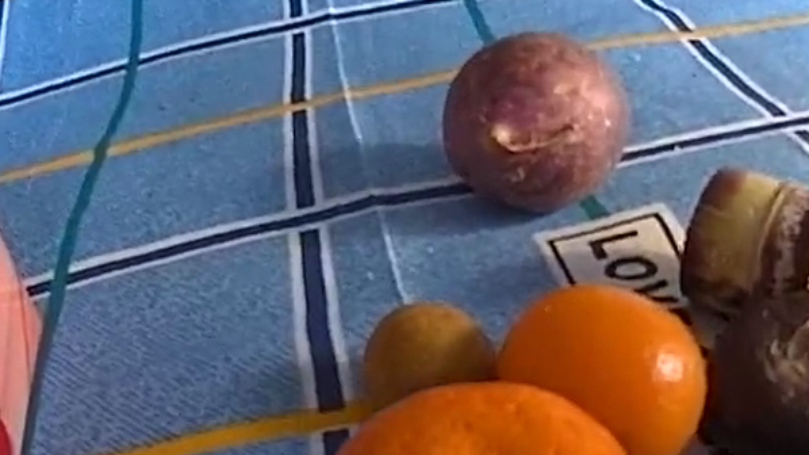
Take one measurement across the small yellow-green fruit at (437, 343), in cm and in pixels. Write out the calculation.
Real size: about 2.5 cm
Edge pixels: (360, 368), (483, 329)
Apparent size = sqrt((483 - 360)^2 + (368 - 329)^2) = 129 px
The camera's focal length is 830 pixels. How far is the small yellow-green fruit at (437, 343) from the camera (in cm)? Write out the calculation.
Depth = focal length * real size / apparent size = 830 * 2.5 / 129 = 16.1 cm
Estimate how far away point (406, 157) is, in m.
0.253
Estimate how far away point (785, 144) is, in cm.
24.2
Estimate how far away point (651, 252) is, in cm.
20.7
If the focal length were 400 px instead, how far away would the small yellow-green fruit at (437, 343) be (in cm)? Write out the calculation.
Depth = focal length * real size / apparent size = 400 * 2.5 / 129 = 7.8 cm
